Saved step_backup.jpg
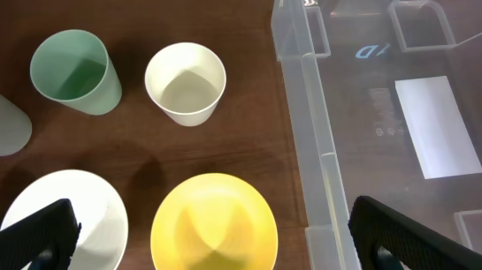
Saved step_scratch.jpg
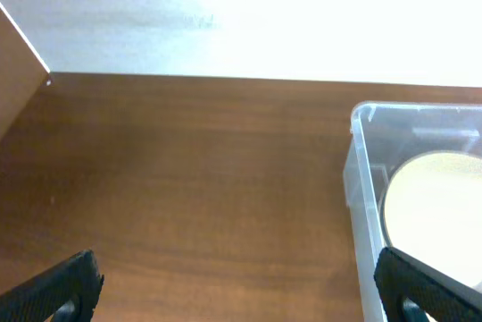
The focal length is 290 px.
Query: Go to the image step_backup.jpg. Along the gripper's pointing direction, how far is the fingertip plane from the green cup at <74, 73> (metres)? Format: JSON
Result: {"estimate_m": 0.252}
